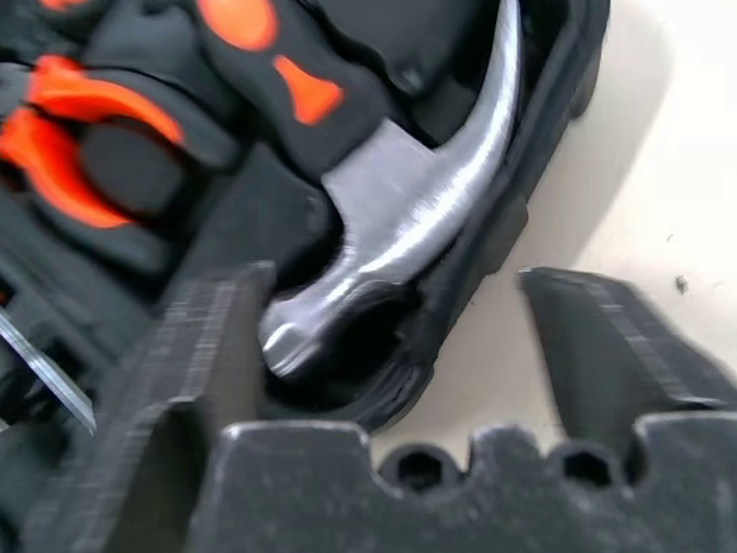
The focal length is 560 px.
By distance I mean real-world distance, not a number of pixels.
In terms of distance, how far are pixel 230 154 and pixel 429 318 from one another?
0.255 ft

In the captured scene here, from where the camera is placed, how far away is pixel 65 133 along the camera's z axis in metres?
0.186

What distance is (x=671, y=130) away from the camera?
0.137 m

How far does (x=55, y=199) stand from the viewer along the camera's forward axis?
167mm

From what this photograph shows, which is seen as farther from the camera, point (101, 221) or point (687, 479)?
point (101, 221)

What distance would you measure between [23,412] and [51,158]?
0.262 ft

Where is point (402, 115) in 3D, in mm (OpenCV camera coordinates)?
(9, -41, 142)

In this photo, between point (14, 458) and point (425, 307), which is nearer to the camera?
point (425, 307)

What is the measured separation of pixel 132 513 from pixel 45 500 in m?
0.113

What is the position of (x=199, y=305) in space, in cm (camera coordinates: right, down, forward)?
(-2.4, 0.4, 7.9)

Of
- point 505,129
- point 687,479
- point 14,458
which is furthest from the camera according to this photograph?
point 14,458

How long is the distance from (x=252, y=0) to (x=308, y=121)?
4.5 centimetres

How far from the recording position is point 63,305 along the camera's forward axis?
16.4 centimetres

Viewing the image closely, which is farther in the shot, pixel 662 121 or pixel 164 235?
pixel 164 235

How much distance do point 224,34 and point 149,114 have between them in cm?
3.3

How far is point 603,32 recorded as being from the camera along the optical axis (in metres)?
0.121

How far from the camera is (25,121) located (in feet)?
0.601

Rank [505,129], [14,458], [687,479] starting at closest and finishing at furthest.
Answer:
[687,479]
[505,129]
[14,458]

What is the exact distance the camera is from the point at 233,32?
0.158 m

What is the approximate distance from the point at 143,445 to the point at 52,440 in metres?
0.119

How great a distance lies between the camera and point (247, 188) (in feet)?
0.504

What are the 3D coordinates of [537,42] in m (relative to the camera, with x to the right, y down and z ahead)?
(0.041, -0.057, 0.134)

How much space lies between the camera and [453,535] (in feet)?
0.160
